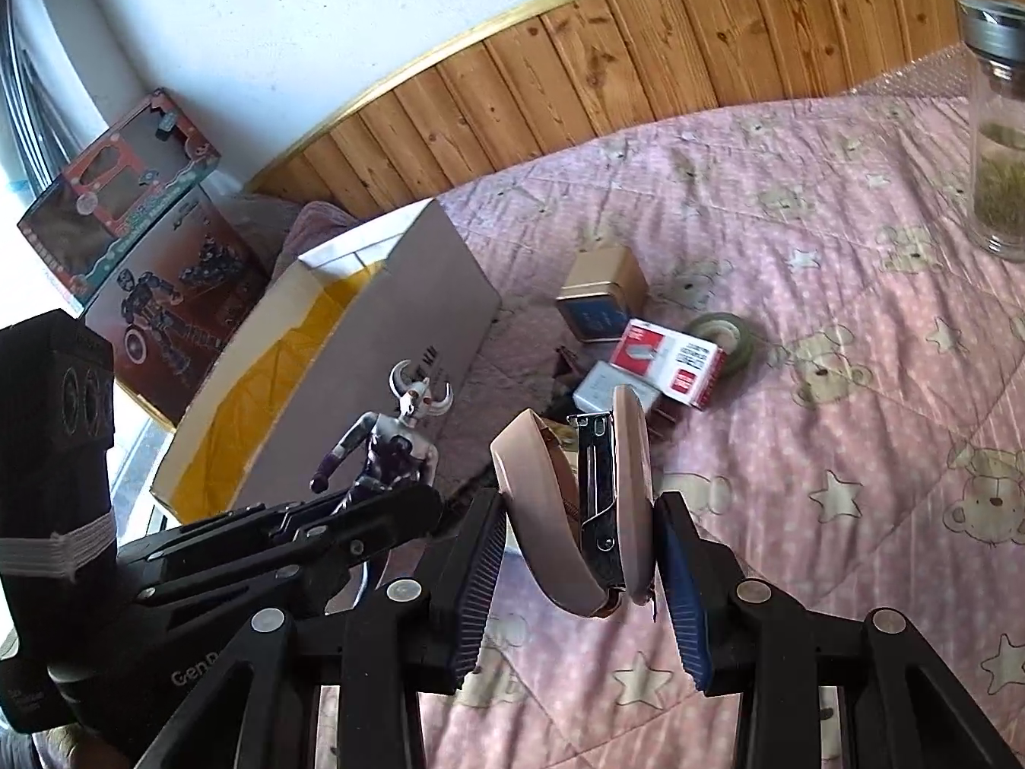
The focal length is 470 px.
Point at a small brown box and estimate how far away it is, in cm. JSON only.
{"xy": [605, 289], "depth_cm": 30.1}
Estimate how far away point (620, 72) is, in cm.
52.2
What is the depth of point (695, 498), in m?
0.23
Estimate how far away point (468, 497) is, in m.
0.28
